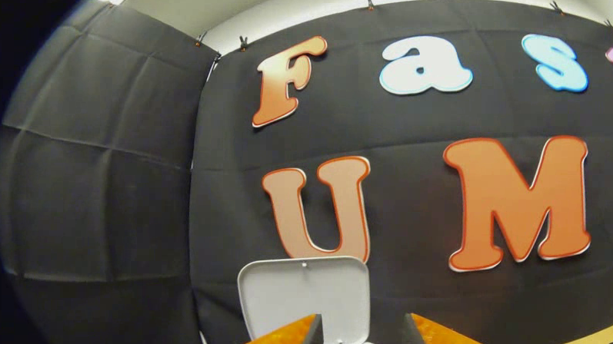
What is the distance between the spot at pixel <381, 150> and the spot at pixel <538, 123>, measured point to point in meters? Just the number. 0.414
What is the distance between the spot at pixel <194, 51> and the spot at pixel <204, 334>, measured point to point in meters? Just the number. 1.307
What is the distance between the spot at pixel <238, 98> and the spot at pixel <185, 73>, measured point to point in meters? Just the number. 0.296
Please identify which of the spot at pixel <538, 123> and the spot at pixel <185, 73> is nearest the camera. spot at pixel <538, 123>
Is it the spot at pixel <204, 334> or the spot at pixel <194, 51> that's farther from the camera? spot at pixel <194, 51>
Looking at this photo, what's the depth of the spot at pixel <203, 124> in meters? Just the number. 0.906
